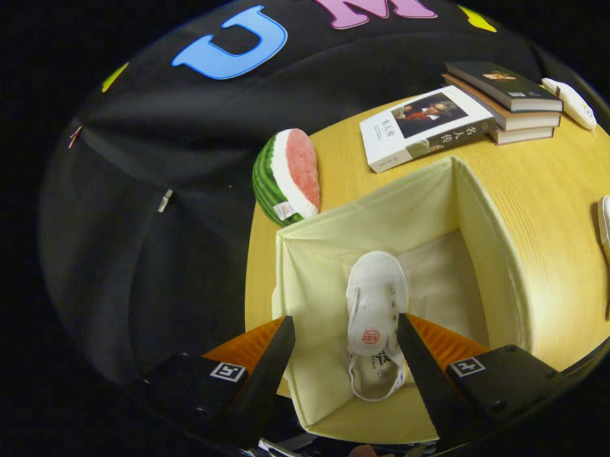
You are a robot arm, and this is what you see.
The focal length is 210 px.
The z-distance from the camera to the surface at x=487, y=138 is 25.5 centimetres.
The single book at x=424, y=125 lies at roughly 29.8 centimetres from the camera.
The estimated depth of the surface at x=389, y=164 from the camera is 35.9 centimetres.
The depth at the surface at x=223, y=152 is 70.5 centimetres.
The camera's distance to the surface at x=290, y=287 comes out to 20.6 centimetres.
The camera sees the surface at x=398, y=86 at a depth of 46.9 centimetres.
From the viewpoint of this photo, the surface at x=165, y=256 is 71.2 centimetres away.
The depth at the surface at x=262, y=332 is 12.3 centimetres.
